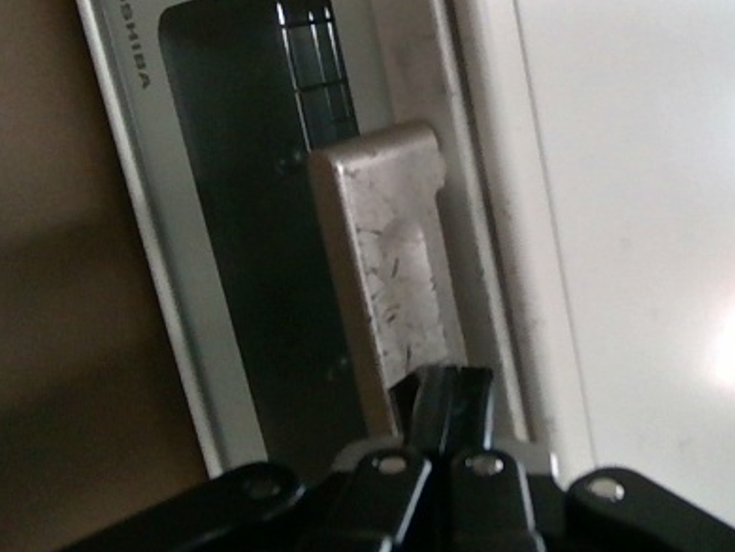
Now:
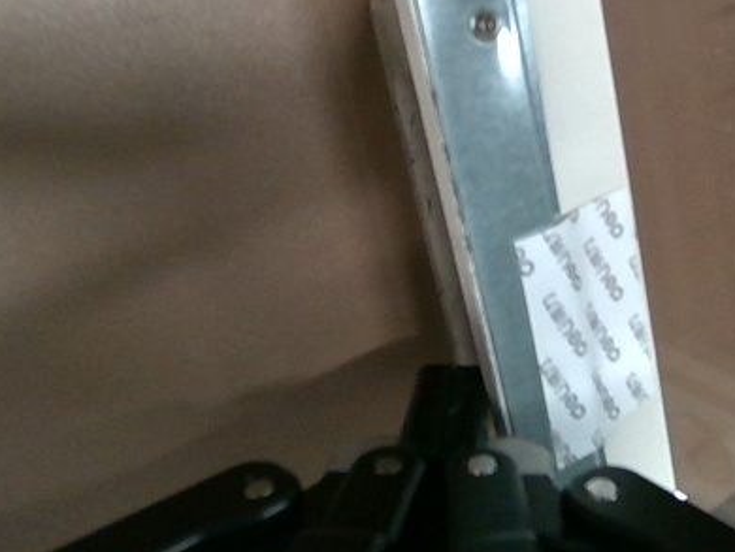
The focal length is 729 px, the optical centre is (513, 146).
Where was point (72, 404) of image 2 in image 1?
out of view
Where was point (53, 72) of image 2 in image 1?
out of view
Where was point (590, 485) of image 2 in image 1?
on the gripper
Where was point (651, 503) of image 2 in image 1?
on the gripper
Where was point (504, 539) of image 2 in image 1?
on the gripper
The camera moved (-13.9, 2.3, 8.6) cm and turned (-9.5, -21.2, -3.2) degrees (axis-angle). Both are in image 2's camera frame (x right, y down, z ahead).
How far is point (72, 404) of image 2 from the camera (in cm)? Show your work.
In image 1: out of view, so can't triangulate
Estimated depth ≈ 14.4 cm
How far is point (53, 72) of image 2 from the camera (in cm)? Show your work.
In image 1: out of view, so can't triangulate
Estimated depth ≈ 13.6 cm
